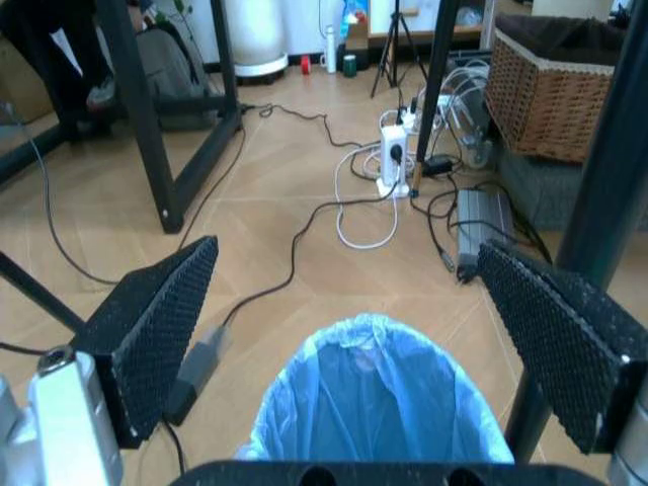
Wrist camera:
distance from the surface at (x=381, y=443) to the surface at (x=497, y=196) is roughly 71.7 centimetres
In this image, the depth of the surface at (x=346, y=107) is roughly 170.2 centimetres.
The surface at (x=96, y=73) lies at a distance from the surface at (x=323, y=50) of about 143.6 centimetres.
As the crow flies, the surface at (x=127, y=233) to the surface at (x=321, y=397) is 93.0 centimetres.
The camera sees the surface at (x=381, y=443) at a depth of 44.4 centimetres.
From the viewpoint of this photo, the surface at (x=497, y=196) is 93.7 centimetres away.
